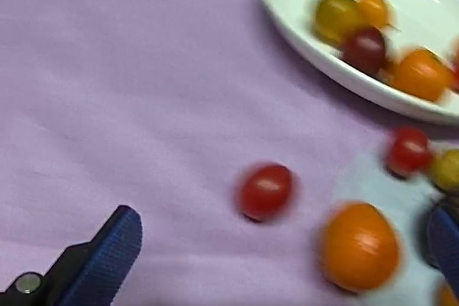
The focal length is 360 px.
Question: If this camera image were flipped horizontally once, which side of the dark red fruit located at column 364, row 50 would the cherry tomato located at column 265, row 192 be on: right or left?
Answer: right

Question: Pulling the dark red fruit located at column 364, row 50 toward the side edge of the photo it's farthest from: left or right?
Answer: left

